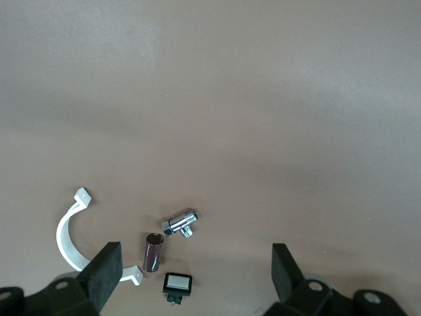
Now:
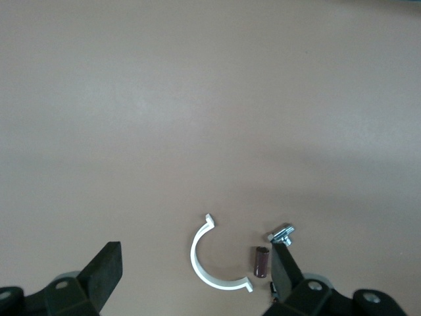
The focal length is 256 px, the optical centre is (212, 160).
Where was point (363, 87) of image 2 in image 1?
[323, 27]
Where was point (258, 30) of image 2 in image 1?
out of view
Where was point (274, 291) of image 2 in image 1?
[167, 288]
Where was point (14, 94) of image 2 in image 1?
out of view
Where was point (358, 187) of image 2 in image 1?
[289, 173]
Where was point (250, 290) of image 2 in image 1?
[137, 284]
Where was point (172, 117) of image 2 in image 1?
[14, 32]
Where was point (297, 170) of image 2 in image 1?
[211, 140]
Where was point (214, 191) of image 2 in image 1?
[90, 157]
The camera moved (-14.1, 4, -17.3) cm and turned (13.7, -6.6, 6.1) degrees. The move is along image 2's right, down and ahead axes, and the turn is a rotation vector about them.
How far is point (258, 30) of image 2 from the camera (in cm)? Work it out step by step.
Same point in image 1: out of view, so can't triangulate
Depth by eye ≈ 52.4 cm
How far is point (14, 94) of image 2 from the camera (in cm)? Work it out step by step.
Same point in image 1: out of view, so can't triangulate
Depth by eye ≈ 57.3 cm
